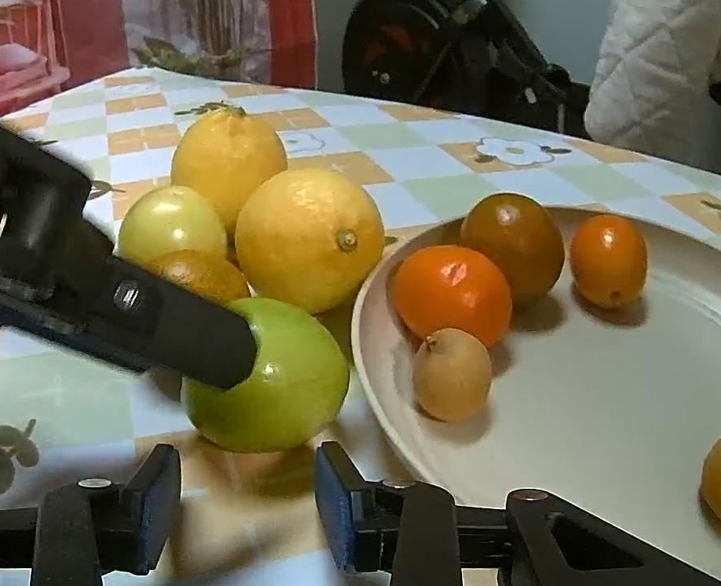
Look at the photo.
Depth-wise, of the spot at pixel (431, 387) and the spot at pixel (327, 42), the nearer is the spot at pixel (431, 387).
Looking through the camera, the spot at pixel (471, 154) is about 40 cm away.
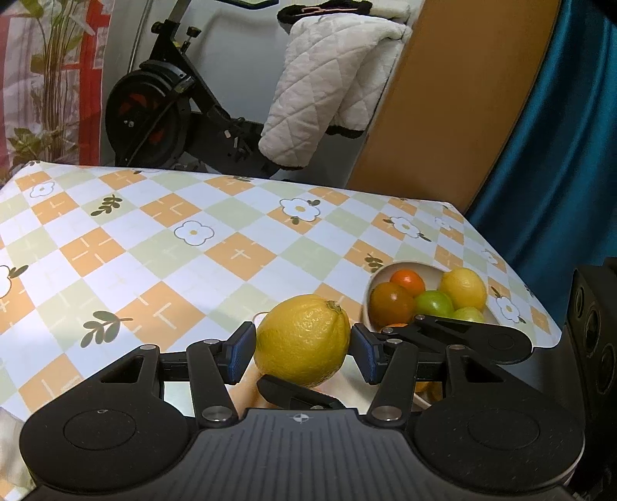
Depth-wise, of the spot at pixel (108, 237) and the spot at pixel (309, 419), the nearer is the spot at pixel (309, 419).
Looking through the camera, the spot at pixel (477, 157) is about 56 cm away.
